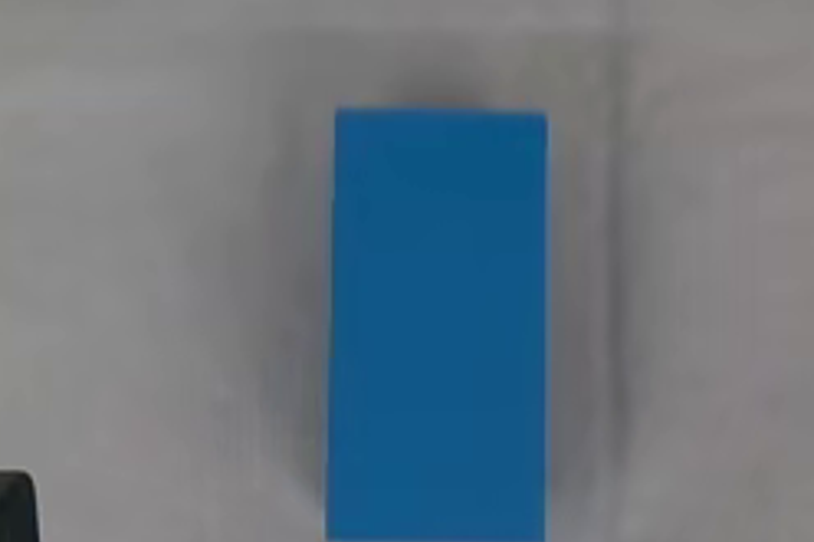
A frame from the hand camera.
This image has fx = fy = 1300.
- the blue block width: 38 millimetres
- approx. length of the blue block: 77 millimetres
- depth of the blue block: 232 millimetres
